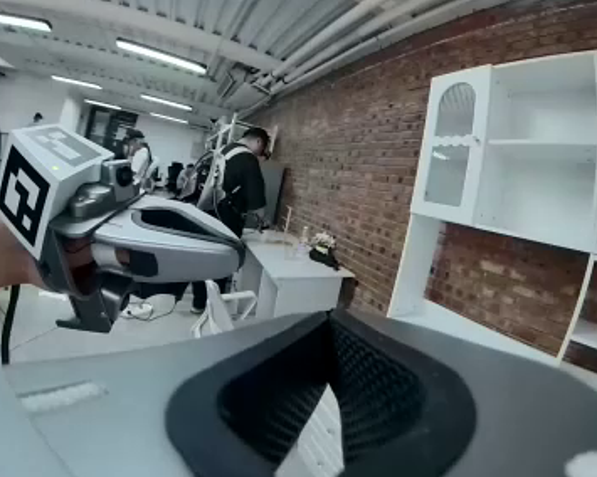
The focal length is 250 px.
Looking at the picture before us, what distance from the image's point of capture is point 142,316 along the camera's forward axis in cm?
199.8

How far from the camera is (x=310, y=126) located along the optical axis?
104.44 inches

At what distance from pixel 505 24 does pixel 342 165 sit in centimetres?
157.6

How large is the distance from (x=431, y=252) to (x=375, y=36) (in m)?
1.672

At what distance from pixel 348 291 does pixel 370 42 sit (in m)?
1.988

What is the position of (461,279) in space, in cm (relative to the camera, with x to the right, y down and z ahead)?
(81.1, 23.8, 115.1)

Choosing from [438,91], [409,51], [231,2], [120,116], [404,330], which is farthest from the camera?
[120,116]

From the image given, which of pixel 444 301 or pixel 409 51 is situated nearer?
pixel 444 301

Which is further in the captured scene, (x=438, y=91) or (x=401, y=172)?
(x=401, y=172)

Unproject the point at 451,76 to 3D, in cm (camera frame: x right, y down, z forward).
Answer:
(66.8, -69.4, 84.5)

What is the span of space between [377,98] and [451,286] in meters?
1.468

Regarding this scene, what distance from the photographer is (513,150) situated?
0.723m

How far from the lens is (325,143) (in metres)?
2.358

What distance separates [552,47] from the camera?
0.622 metres

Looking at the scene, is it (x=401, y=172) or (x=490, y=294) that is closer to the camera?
(x=490, y=294)

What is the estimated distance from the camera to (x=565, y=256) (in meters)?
0.721

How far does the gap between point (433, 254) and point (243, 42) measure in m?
3.400

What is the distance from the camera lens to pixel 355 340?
3.86 inches

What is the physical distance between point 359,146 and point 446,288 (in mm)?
1253

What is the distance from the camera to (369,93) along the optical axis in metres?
1.808

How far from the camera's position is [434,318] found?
1.196 m

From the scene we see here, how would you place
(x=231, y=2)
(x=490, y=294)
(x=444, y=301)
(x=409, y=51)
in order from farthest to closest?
1. (x=231, y=2)
2. (x=409, y=51)
3. (x=444, y=301)
4. (x=490, y=294)

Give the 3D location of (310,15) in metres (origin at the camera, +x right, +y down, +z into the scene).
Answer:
(0.058, -2.149, 1.901)
